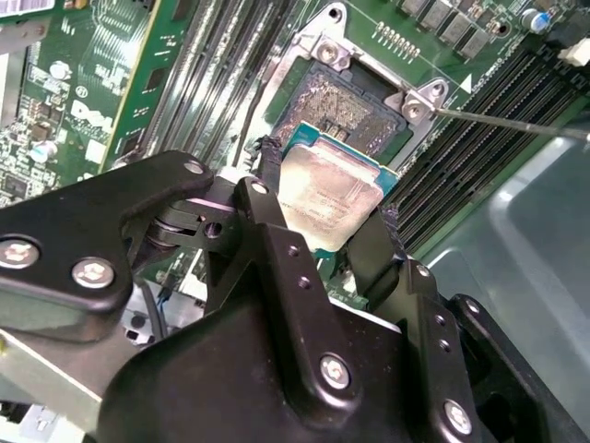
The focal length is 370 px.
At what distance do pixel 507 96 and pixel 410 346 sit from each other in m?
0.133

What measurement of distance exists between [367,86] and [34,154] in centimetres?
16.4

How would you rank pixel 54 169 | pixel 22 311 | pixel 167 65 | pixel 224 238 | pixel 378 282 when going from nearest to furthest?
1. pixel 22 311
2. pixel 224 238
3. pixel 378 282
4. pixel 167 65
5. pixel 54 169

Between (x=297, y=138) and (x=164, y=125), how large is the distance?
0.075m

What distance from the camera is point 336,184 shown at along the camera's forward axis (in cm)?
14.2

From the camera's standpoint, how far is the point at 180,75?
0.523 ft

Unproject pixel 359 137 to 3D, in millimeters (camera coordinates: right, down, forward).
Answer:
(31, -39, 174)

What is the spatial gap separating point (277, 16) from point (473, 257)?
0.148 meters

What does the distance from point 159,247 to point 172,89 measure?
0.306 feet

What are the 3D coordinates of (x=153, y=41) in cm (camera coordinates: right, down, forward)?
(-5.0, -6.4, 13.0)

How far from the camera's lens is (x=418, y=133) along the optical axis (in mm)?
173

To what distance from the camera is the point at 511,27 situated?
0.148 m

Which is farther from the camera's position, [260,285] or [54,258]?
[260,285]

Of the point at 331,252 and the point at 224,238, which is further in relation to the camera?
the point at 331,252

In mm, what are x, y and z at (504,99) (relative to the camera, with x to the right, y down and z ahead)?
(94, -54, 162)

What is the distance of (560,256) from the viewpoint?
5.86 inches

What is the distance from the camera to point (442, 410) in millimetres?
66

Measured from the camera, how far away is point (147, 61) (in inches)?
5.32

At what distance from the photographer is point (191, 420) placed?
51 millimetres

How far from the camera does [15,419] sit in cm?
20.3

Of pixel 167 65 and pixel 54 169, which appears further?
pixel 54 169

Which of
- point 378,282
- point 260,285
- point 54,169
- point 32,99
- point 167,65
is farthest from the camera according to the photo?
point 54,169

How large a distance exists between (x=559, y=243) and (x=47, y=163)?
24.9cm
